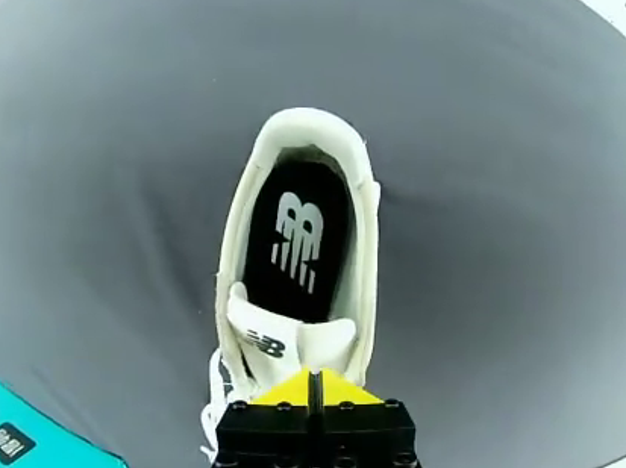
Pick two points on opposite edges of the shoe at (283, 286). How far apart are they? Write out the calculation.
Physical span: about 7.6 cm
Opposite edges: (217, 279), (375, 296)
Span in the image = sqrt((375 - 217)^2 + (296 - 279)^2) = 159 px
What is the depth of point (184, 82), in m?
0.233
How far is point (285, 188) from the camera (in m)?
0.189
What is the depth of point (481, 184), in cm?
23.5
